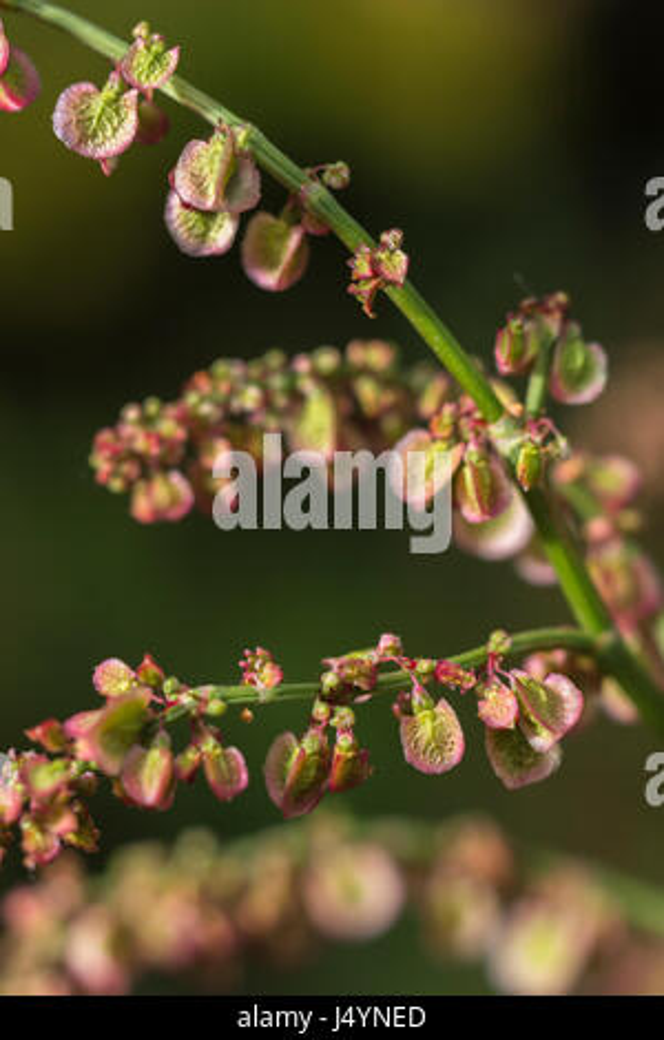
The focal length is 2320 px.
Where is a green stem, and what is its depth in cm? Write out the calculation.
Position in the image: (397, 676)
Edge pixels: (167, 715), (596, 640)
Apparent size = √((596 - 167)² + (715 - 640)²) = 436 px
True size ≈ 2.8 cm
Distance = focal length × true size / apparent size = 2320 × 2.8 / 436 = 14.9 cm
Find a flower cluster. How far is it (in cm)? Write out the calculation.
Position in the image: (251, 412)
Edge pixels: (96, 470), (441, 377)
Apparent size = √((441 - 96)² + (470 - 377)²) = 357 px
True size ≈ 2.6 cm
Distance = focal length × true size / apparent size = 2320 × 2.6 / 357 = 16.9 cm
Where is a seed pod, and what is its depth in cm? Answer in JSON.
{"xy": [297, 773], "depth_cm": 14.0}
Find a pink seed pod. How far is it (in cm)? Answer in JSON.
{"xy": [218, 175], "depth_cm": 14.0}
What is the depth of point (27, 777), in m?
0.137
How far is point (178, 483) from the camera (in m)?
0.164
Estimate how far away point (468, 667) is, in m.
0.143
